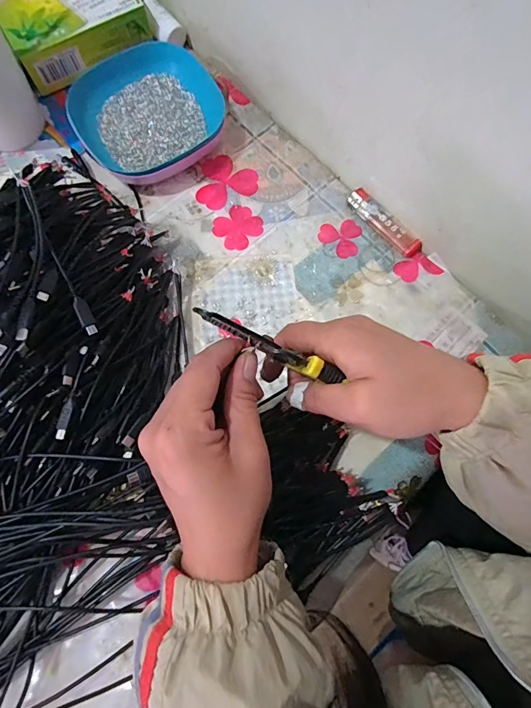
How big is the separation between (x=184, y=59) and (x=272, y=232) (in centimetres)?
19.6

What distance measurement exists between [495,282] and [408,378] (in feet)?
0.637

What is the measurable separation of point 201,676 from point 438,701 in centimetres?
15.0

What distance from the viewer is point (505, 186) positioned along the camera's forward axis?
294mm

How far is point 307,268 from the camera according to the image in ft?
1.309

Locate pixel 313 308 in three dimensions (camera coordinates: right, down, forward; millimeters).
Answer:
(45, -42, 386)

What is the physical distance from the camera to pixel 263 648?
0.219 m

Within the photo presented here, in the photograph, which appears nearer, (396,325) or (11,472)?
(11,472)

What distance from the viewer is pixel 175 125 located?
422 mm

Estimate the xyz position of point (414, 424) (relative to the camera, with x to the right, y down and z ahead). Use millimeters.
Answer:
(84, 39, 233)

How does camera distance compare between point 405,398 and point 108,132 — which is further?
point 108,132

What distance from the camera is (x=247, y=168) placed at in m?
0.428

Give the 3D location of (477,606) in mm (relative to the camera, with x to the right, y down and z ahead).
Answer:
(139, 166, 272)

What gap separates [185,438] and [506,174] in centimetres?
27.6

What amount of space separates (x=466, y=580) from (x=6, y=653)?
330mm

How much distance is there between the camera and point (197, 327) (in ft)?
1.246

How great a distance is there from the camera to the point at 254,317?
1.258ft

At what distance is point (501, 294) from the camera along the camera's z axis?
36.6cm

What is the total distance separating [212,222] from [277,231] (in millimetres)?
65

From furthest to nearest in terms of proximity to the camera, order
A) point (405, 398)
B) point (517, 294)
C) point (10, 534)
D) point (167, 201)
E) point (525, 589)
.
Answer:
point (167, 201) > point (517, 294) > point (10, 534) > point (525, 589) > point (405, 398)

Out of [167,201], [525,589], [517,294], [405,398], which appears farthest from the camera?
[167,201]

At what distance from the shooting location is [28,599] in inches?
11.66

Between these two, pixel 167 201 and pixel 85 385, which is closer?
pixel 85 385
